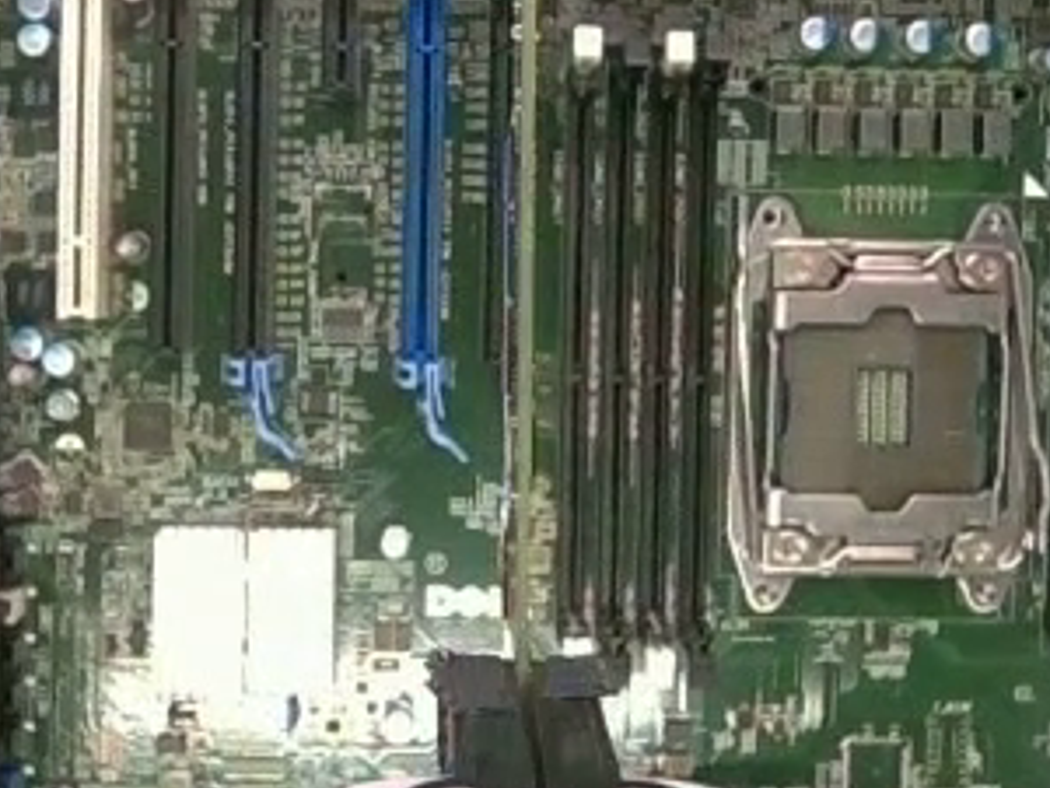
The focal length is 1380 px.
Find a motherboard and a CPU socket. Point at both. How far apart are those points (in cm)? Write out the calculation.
Motherboard: at (649, 250), depth: about 34.2 cm
CPU socket: at (890, 453), depth: about 34.3 cm
Difference in the image plane: about 7.9 cm
Depth difference = 34.3 - 34.2 = 0.1 cm
Straight-line distance = sqrt(difference in the image plane^2 + depth difference^2) = sqrt(7.9^2 + 0.1^2) = 7.9 cm
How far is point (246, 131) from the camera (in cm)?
32.9
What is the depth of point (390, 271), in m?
0.342
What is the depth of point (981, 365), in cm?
34.4
